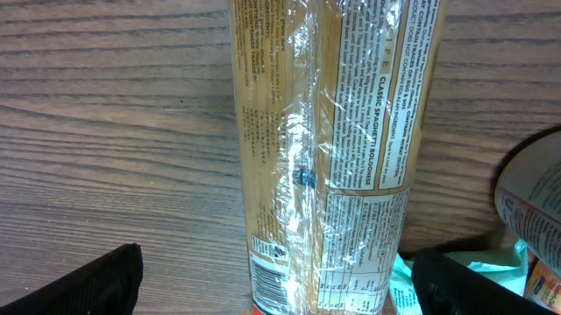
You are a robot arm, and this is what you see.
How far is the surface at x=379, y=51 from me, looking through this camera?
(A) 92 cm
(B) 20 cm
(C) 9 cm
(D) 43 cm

(C)

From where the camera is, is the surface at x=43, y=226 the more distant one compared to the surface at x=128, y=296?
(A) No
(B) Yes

(B)

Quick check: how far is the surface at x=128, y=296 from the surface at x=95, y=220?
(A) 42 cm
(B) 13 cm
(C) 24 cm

(B)

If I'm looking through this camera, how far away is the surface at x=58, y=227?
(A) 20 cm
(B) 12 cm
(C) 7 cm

(A)

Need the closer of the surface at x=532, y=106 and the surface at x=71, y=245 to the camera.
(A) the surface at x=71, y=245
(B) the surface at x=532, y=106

(B)

